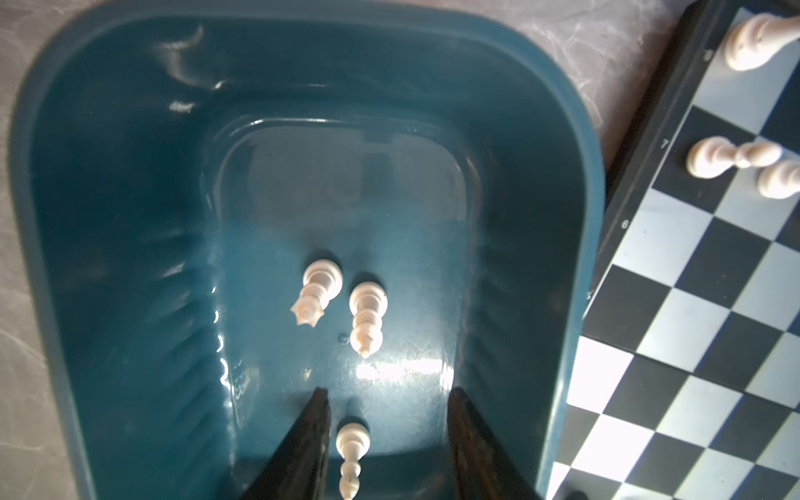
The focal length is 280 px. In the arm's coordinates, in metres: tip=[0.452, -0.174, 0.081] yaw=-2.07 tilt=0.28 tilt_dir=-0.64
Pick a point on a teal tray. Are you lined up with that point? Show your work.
Teal tray: at (109, 173)
Where the gripper would land: (382, 321)
Offset right in the image ≈ -0.092 m
Offset up in the image ≈ 0.072 m
Image right, in the arm's axes = (cos(yaw), sin(yaw)) = (cos(-2.07), sin(-2.07)) = (-0.479, -0.878)
Image up, in the arm's axes = (-sin(yaw), cos(yaw)) = (0.878, -0.479)
Move = offset right × image right + offset up × image up = -0.092 × (-0.479, -0.878) + 0.072 × (0.878, -0.479) = (0.107, 0.046) m
Target = tip + move = (0.452, -0.174) + (0.107, 0.046) = (0.559, -0.128) m
Distance to move = √(0.107² + 0.046²) = 0.116 m
Lined up (within 0.02 m)? 0.116 ≥ 0.02, so no
